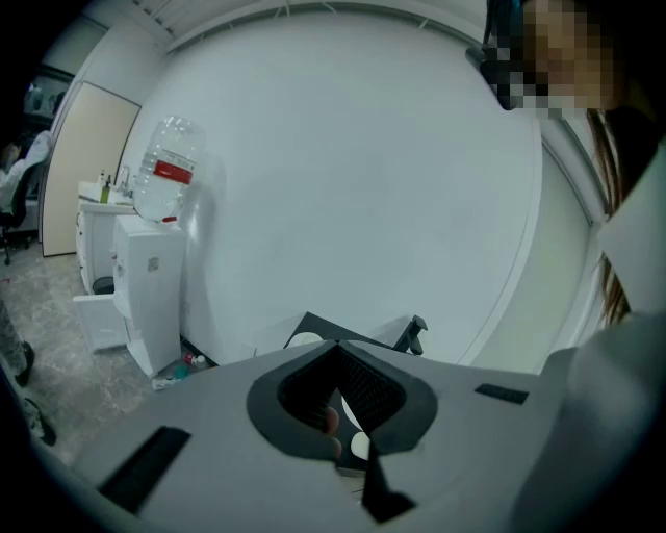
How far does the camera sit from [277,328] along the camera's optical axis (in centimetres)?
65.0

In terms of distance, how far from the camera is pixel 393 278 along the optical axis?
1.833 feet

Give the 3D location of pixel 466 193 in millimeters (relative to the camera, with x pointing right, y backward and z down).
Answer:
(516, -474, -281)

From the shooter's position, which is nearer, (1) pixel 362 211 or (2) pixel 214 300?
(1) pixel 362 211

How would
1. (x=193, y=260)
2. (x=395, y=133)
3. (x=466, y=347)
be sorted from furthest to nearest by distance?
(x=193, y=260) > (x=466, y=347) > (x=395, y=133)

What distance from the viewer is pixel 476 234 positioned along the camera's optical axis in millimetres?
494

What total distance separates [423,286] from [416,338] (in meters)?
0.195

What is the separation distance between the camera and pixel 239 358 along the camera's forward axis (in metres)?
0.716

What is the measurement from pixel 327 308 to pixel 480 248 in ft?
2.204

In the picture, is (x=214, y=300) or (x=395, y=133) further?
(x=214, y=300)

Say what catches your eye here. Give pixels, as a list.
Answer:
- water cooler (147, 280)

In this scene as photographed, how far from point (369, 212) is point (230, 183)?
610 millimetres

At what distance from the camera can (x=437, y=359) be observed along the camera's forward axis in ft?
1.949

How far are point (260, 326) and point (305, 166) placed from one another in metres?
0.708

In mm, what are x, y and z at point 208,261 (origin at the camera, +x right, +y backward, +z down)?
(-610, -645, -16)

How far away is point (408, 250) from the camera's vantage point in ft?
1.761

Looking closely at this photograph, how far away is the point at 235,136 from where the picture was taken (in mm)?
537

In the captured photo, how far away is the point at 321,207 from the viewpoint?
21.62 inches
